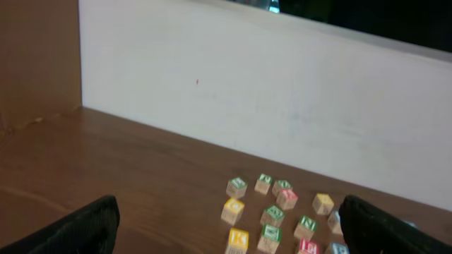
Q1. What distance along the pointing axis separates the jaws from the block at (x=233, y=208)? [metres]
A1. 0.236

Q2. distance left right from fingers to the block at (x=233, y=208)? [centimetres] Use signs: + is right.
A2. +1.1

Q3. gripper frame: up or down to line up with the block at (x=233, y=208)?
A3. down

